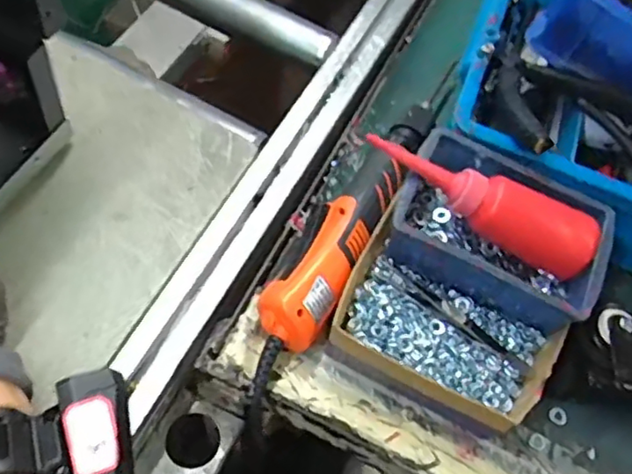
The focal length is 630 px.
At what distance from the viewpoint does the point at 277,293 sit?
408mm

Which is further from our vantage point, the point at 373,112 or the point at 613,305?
the point at 373,112

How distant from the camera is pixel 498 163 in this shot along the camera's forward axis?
0.444m

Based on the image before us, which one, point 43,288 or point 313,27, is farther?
point 313,27

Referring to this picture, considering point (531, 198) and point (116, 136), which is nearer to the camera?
point (531, 198)

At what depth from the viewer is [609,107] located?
0.488 meters

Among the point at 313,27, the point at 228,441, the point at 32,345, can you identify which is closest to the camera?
the point at 32,345

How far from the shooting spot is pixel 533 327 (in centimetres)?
44.1

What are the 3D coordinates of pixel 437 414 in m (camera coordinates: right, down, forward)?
(0.084, 0.123, 0.430)

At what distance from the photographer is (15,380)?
35.4cm

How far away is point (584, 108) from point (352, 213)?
21.9cm

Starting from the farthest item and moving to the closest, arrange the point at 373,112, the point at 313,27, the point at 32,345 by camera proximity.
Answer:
the point at 313,27
the point at 373,112
the point at 32,345

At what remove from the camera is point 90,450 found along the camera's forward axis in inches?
12.47

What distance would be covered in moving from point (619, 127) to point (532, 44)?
101 mm

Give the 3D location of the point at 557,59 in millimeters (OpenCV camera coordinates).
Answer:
(202, -148, 522)

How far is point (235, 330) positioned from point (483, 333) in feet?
0.558

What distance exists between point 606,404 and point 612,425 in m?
0.015

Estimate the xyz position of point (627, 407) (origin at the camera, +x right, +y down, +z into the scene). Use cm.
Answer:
(22.3, 12.2, 44.3)

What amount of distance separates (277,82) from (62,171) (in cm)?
71.8

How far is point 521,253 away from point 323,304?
14.3cm

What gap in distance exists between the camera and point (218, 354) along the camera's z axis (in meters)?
0.424

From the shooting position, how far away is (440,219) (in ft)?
1.485

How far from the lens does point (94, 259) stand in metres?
0.463
